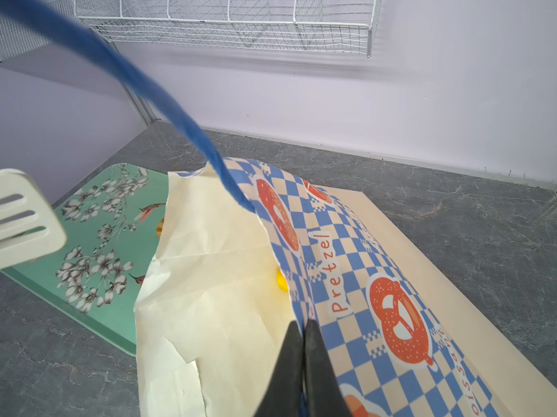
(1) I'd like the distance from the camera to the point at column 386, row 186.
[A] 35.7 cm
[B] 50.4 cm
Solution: B
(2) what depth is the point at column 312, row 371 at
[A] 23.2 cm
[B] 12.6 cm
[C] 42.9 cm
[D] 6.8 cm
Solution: D
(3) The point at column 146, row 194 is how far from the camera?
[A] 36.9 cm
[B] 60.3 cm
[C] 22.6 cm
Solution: B
